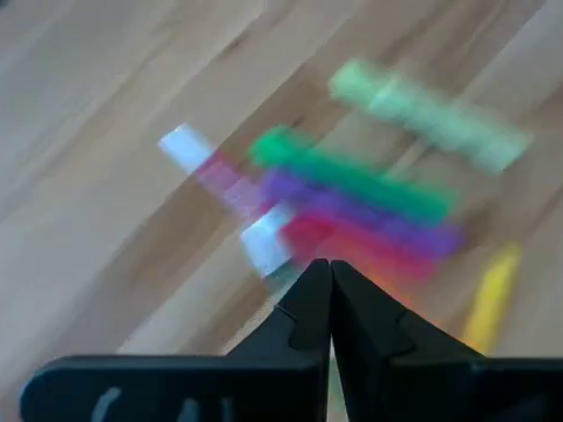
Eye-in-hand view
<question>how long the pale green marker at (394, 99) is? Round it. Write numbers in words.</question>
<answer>Thirteen centimetres.</answer>
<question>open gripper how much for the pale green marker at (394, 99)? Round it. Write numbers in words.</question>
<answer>Three centimetres.</answer>
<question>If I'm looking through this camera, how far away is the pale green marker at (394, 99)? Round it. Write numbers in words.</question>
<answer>Twenty-four centimetres.</answer>
